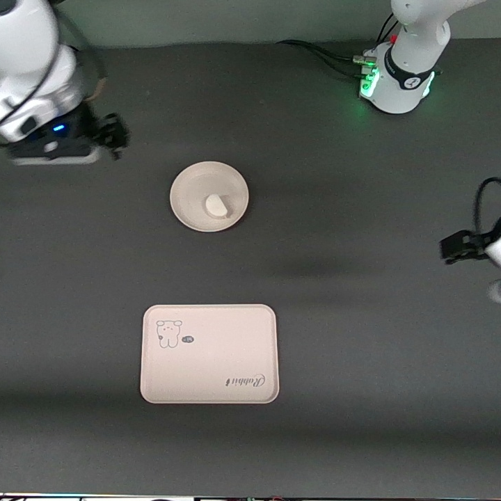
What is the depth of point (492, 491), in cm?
90.6
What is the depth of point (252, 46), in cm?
132.1
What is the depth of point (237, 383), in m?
1.000
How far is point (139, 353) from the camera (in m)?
1.030
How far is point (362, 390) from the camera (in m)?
0.984
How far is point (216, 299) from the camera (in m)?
1.072
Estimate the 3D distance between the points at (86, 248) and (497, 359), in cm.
97.2
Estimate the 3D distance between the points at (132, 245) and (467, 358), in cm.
80.5
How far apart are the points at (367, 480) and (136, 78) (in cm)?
115.4
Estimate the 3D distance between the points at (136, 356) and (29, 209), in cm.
48.1
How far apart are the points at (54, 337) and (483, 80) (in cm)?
132.5
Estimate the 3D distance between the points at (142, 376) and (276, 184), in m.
0.578
